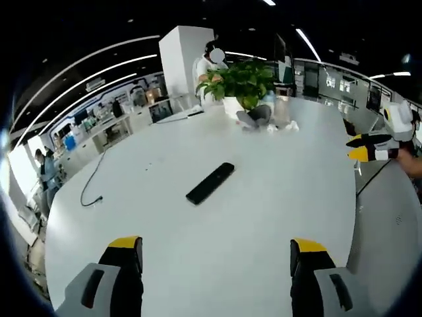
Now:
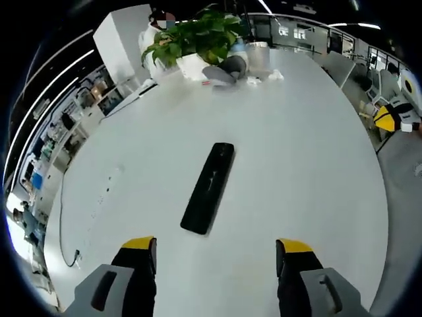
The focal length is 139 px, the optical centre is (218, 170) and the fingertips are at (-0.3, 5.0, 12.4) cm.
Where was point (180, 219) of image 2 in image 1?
[187, 194]
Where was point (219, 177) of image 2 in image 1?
[219, 179]
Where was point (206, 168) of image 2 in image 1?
[214, 173]
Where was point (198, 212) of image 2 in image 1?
[199, 192]
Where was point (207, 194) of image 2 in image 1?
[208, 185]
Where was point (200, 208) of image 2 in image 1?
[201, 190]
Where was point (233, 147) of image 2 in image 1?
[234, 167]
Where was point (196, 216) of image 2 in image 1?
[197, 193]
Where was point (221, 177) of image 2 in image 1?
[220, 180]
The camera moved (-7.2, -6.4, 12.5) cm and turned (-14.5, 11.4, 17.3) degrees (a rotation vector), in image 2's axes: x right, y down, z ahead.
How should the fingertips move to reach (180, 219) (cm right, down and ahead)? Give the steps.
In image 1: (187, 194)
Lens distortion: small
Corrected for the turn = (187, 194) rotated by (14.5, -11.4, -17.3) degrees = (161, 172)
Parallax in y = 172 − 219 = -47 px
Pixels from centre = 172 − 170 = 2 px
Depth = (focal length × move down − pixels from centre × move ahead) / parallax = (139 × (-6.4) − 2 × 12.5) / (-47) = (-889.6 − 25) / (-47) = -914.6 / (-47) = 19.5 cm
Right of the camera ≈ -5.6 cm
Down from the camera ≈ 7.4 cm
Offset = (right, down, depth) − fingertips = (-5.6, 7.4, 19.5) − (-0.3, 5.0, 12.4) = (-5.3, 2.4, 7.1) cm
Would the fingertips close on that exact spot? no
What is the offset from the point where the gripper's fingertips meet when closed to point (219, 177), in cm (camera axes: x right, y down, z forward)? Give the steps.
In image 1: (219, 179)
Lens distortion: small
Corrected for the turn = (219, 179) rotated by (14.5, -11.4, -17.3) degrees = (188, 147)
Parallax in x = 188 − 219 = -31 px
Pixels from centre = 188 − 218 = -30 px
Depth = (focal length × move right − pixels from centre × move ahead) / parallax = (139 × (-7.2) − (-30) × 12.5) / (-31) = (-1000.8 − (-375)) / (-31) = -625.8 / (-31) = 20.2 cm
Right of the camera = (x − centre x) × depth / focal length = (219 − 218) × 20.2 / 139 = 0.1 cm
Down from the camera = (y − centre y) × depth / focal length = (177 − 170) × 20.2 / 139 = 1.0 cm
Offset = (right, down, depth) − fingertips = (0.1, 1.0, 20.2) − (-0.3, 5.0, 12.4) = (0.4, -4.0, 7.8) cm
Would the fingertips close on that exact spot? no
